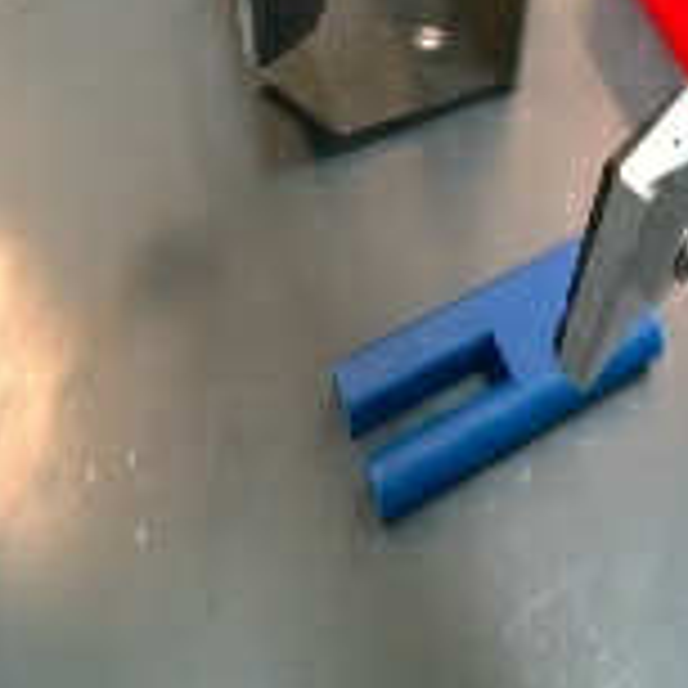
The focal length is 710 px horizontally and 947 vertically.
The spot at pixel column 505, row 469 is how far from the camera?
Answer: I'd say 9 in.
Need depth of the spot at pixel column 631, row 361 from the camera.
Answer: Around 9 in.
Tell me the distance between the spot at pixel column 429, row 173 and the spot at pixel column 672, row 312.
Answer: Looks like 4 in.
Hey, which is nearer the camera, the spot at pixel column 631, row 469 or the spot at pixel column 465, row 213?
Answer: The spot at pixel column 631, row 469 is nearer the lens.
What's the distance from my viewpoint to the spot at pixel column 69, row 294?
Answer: 10 in from the camera.
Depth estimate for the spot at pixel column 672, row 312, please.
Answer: 9 in, roughly.
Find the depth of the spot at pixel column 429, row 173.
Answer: The camera is 11 in from the spot at pixel column 429, row 173.
